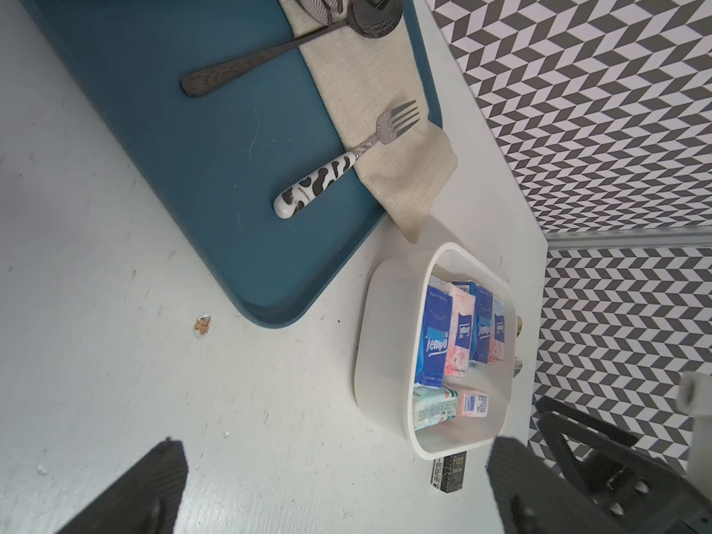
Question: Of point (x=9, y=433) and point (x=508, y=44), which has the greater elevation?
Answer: point (x=508, y=44)

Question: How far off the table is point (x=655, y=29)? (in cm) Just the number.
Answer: 18.9

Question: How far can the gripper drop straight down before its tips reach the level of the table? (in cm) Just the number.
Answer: 12.1

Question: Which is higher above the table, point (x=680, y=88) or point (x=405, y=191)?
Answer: point (x=680, y=88)

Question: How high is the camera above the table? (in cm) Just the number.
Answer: 18.9

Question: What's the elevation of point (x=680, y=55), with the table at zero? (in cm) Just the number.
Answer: 21.2

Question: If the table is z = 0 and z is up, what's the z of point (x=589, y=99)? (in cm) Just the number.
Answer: 12.3

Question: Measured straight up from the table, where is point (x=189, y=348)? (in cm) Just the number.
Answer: 0.0

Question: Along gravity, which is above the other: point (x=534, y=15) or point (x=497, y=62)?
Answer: point (x=534, y=15)

